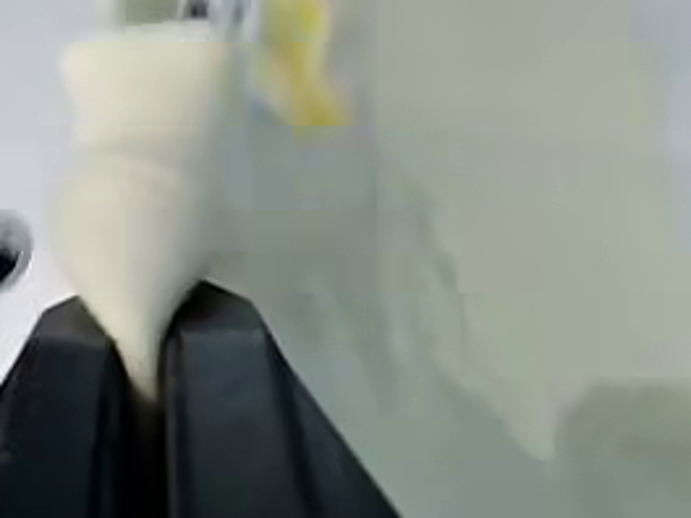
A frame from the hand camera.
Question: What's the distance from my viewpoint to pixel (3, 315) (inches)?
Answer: 13.8

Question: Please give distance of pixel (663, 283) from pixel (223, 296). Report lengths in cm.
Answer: 23.0

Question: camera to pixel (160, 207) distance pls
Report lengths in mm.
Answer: 84

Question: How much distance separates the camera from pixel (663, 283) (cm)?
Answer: 27.8

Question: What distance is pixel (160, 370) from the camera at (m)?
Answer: 0.072

